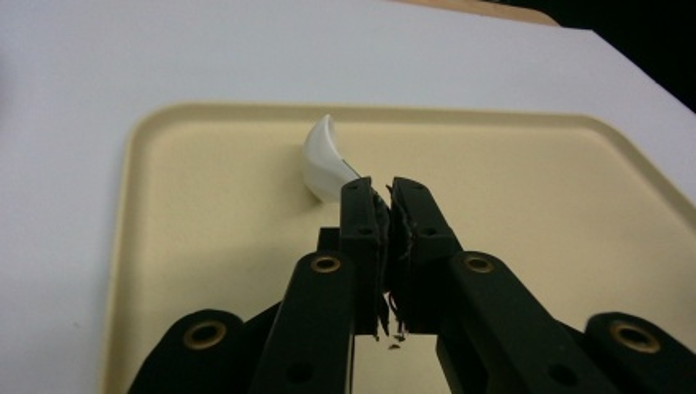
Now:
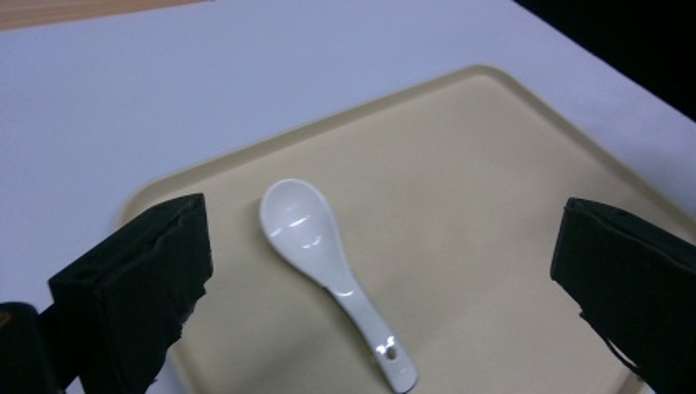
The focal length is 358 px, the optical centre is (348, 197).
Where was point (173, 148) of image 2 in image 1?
[229, 89]
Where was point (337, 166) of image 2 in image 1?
[388, 159]
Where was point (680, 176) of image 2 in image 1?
out of view
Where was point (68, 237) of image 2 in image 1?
[91, 126]
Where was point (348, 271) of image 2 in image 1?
hidden
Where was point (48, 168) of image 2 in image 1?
[111, 67]
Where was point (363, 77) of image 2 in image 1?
[450, 92]
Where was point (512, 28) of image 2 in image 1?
[641, 100]
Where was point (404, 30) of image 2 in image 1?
[511, 66]
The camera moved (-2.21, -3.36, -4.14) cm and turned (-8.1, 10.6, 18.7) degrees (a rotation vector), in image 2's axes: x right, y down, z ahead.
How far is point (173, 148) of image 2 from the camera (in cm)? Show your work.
Match in image 1: (229, 89)
Lens distortion: small
Without the rotation = (229, 89) rotated by (8.1, -10.6, -18.7) degrees = (100, 82)
Shift in x = 100 - 173 = -73 px
Pixels from centre = 100 - 348 = -248 px
Depth = (focal length * move right - pixels from centre * move ahead) / shift = (358 * (-2.21) - (-248) * (-4.14)) / (-73) = (-791.18 - 1026.72) / (-73) = -1817.9 / (-73) = 24.9 cm
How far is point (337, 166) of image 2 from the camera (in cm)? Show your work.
Match in image 1: (388, 159)
Lens distortion: small
Without the rotation = (388, 159) rotated by (8.1, -10.6, -18.7) degrees = (300, 107)
Shift in y = 107 - 166 = -59 px
Pixels from centre = 107 - 197 = -90 px
Depth = (focal length * move down - pixels from centre * move ahead) / shift = (358 * (-3.36) - (-90) * (-4.14)) / (-59) = (-1202.88 - 372.6) / (-59) = -1575.48 / (-59) = 26.7 cm
